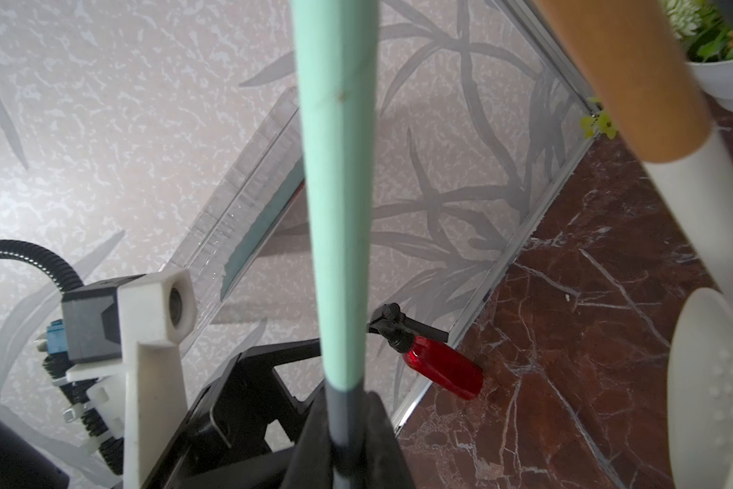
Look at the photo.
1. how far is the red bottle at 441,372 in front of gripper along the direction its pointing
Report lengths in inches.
8.4in.
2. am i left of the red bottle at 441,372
Yes.
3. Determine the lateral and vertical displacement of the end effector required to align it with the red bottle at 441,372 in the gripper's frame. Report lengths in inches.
4.6in to the right, then 9.5in down.
